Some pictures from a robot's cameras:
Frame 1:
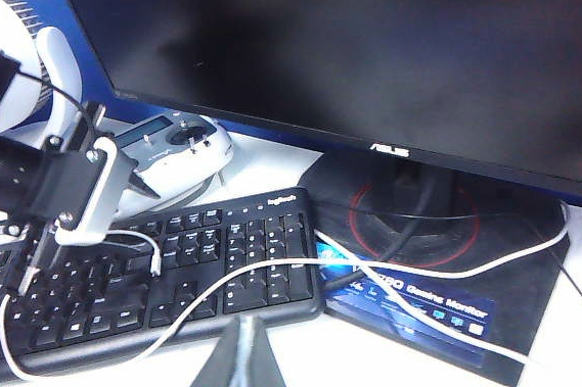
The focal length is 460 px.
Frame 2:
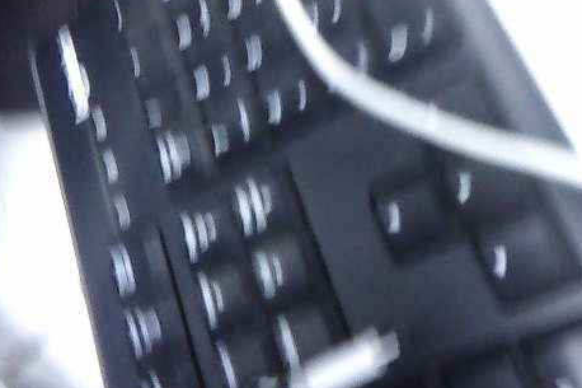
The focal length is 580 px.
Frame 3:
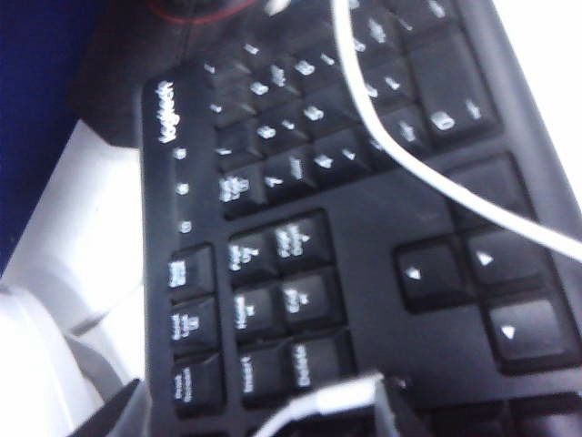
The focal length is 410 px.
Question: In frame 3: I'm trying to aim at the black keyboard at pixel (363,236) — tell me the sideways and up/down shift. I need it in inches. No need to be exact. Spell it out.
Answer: right: one inch / up: zero inches

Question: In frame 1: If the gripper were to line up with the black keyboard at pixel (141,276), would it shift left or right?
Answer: left

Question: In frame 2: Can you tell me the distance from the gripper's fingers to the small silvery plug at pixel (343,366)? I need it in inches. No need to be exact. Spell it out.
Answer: two inches

